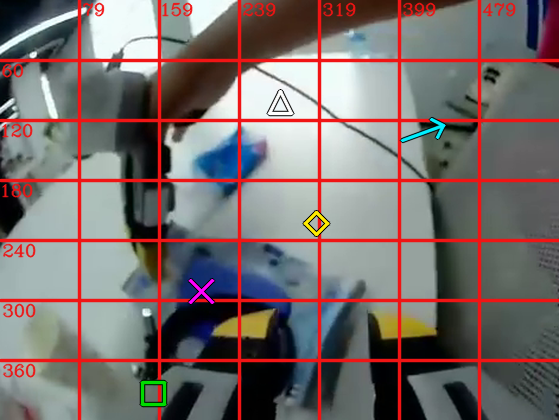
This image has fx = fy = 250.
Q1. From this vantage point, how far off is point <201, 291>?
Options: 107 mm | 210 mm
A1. 210 mm

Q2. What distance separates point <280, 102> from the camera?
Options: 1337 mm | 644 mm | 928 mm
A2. 644 mm

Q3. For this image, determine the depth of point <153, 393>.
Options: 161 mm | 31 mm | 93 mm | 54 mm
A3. 54 mm

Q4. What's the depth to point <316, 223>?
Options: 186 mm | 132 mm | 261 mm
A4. 261 mm

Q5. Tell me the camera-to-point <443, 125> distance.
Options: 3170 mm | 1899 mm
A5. 1899 mm

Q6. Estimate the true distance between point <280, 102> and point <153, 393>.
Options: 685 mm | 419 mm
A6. 685 mm

